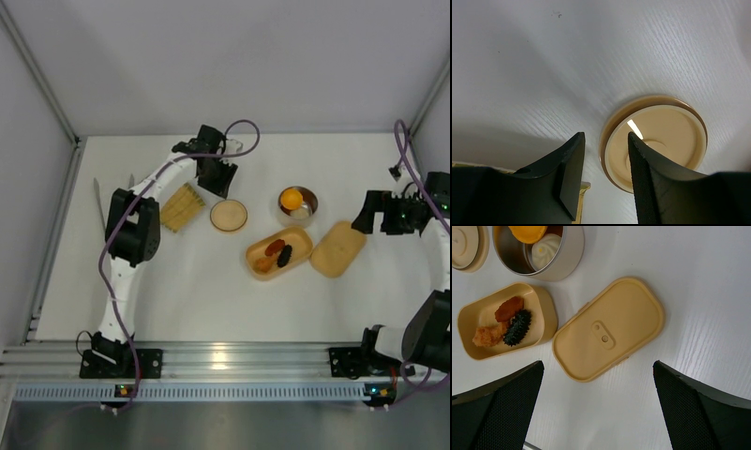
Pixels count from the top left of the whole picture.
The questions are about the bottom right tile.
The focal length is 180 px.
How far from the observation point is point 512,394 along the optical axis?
97mm

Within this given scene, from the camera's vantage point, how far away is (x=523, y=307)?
31.9cm

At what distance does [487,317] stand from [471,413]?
13.37 inches

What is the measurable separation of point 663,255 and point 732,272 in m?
0.086

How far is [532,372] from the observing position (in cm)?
12.6

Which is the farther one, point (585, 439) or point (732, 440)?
point (585, 439)

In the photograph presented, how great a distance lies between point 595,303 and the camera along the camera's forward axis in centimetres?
27.4

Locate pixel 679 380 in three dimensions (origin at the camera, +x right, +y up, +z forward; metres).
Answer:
(0.044, -0.023, 0.102)

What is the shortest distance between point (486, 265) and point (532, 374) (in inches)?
12.67

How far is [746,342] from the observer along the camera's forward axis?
0.734 ft

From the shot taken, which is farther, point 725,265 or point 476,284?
point 476,284

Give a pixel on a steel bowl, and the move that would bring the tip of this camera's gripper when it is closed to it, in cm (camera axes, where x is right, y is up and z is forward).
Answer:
[571, 249], offset (-3.6, 13.9, 9.0)

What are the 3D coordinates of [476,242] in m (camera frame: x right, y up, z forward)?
(-0.229, 0.178, 0.331)

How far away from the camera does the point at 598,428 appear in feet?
1.014

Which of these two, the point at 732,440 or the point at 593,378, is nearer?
the point at 732,440

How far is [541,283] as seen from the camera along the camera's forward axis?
0.309 metres

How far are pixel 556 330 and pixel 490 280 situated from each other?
0.567 ft

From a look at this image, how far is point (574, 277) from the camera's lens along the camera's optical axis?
287 millimetres
